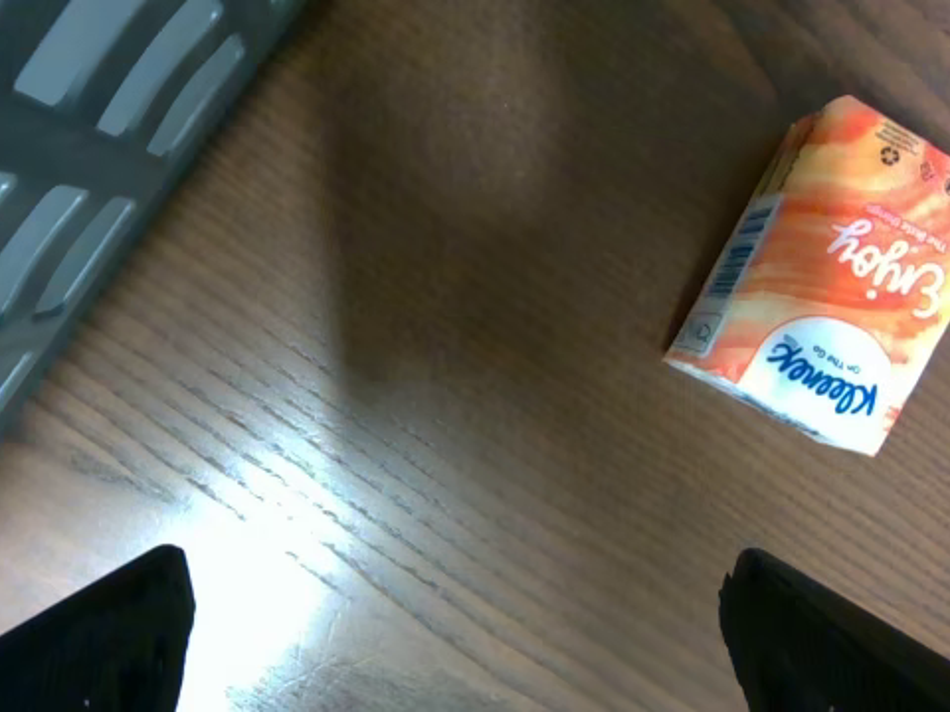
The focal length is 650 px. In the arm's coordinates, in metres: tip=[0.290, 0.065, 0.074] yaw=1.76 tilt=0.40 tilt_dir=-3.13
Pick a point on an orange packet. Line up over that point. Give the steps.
Orange packet: at (871, 224)
Spot straight below the gripper: (424, 457)
Gap right in the image ≈ 0.106 m
Gap up in the image ≈ 0.063 m
Image right, in the arm's axes = (cos(yaw), sin(yaw)) = (cos(1.76), sin(1.76)) = (-0.188, 0.982)
Image up, in the arm's axes = (-sin(yaw), cos(yaw)) = (-0.982, -0.188)
Move = gap right × image right + gap up × image up = 0.106 × (-0.188, 0.982) + 0.063 × (-0.982, -0.188) = (-0.082, 0.092) m
Target = tip + move = (0.290, 0.065) + (-0.082, 0.092) = (0.208, 0.157) m
Distance to move = √((-0.082)² + 0.092²) = 0.123 m
Lined up before moving (within 0.02 m)? 0.123 ≥ 0.02, so no
